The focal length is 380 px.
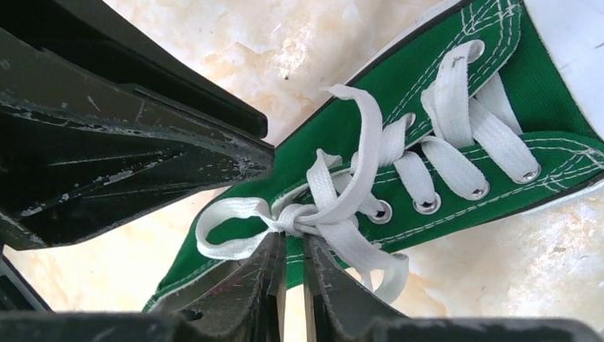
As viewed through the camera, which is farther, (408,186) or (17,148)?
(408,186)

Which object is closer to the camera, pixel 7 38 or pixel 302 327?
pixel 7 38

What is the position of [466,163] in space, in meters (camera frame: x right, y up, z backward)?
(0.055, 0.003, -0.128)

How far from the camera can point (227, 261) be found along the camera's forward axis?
176 mm

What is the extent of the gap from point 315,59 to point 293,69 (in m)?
0.01

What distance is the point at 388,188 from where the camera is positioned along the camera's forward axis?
0.14m

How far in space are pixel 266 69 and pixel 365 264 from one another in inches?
5.14

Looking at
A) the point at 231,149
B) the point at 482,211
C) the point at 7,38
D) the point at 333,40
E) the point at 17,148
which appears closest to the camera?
the point at 7,38

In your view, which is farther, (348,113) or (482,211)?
(348,113)

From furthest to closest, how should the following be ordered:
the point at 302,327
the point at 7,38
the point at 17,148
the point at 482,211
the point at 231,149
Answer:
the point at 302,327 > the point at 482,211 > the point at 231,149 > the point at 17,148 > the point at 7,38

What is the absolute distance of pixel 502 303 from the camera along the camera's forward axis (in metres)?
0.18

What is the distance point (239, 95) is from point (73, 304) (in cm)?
25.8

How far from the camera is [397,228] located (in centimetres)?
14.4

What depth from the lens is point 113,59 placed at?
0.11m

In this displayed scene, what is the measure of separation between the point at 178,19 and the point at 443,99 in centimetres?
18.0

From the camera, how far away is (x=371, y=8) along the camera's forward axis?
0.19 metres

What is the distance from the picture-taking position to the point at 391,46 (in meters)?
0.17

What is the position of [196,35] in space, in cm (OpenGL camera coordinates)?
(-6.4, 8.3, -23.6)

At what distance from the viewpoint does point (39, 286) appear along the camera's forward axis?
1.165ft

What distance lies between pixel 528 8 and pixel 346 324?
126mm

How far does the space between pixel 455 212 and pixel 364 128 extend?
1.83 inches

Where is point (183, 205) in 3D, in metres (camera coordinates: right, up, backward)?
(-0.081, -0.024, -0.262)

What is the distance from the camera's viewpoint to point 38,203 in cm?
10.7
